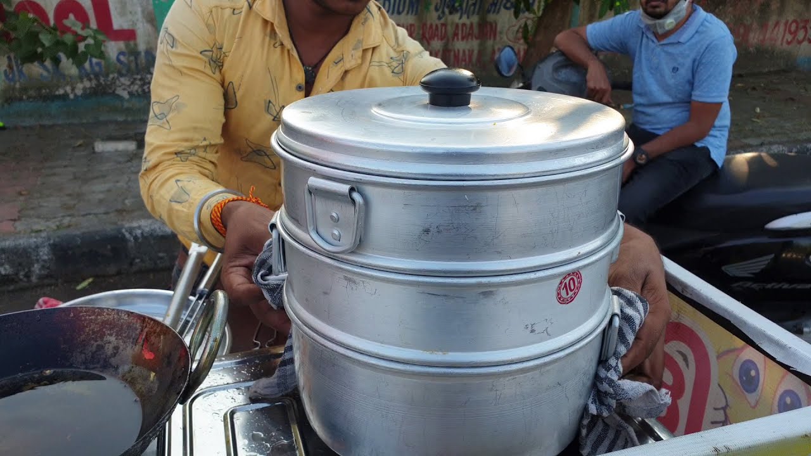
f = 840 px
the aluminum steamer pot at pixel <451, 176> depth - 67.3 centimetres
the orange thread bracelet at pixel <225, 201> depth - 107.2 centimetres
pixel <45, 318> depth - 88.0 centimetres
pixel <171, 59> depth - 123.0 centimetres
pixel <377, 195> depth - 68.9 centimetres
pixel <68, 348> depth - 89.2 centimetres
